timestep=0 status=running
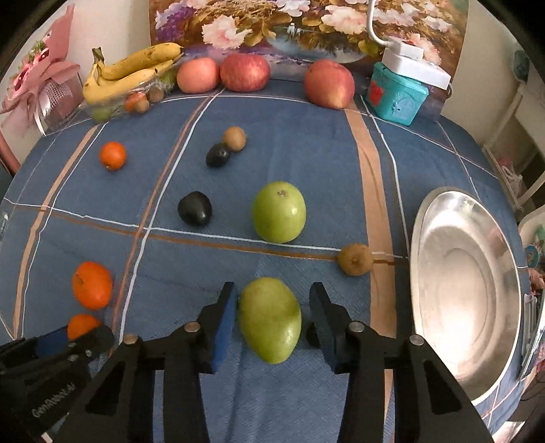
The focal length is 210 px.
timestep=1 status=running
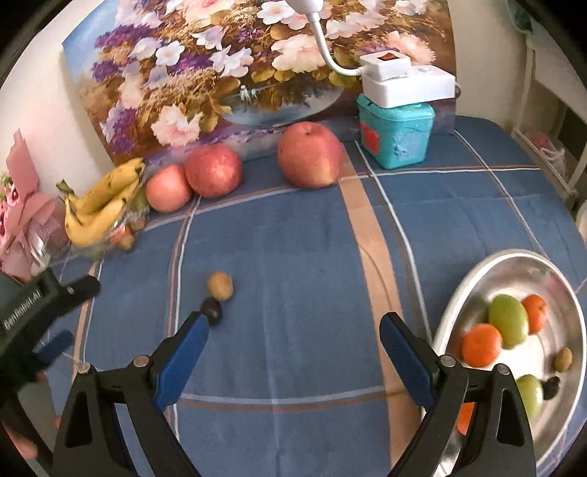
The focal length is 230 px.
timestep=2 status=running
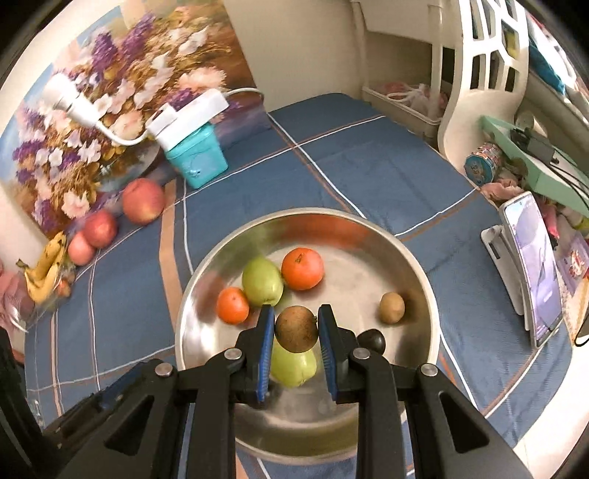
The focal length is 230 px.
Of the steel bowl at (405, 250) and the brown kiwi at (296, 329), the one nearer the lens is the brown kiwi.
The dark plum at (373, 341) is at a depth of 164mm.
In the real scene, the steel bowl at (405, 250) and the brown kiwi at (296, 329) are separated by 125mm, point to point.
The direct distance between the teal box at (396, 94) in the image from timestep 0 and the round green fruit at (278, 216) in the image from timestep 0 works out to 279mm.
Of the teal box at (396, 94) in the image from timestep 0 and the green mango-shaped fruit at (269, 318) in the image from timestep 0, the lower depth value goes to the green mango-shaped fruit.
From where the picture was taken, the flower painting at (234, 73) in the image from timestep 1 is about 218mm away.
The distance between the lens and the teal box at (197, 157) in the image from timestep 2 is 297mm.
